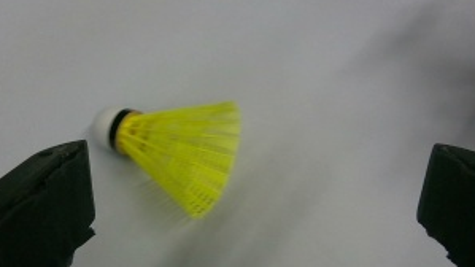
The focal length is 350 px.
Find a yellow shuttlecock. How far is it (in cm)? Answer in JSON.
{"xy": [177, 150], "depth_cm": 17.8}
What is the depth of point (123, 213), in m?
0.20
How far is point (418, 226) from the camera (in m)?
0.21
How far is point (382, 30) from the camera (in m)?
0.28
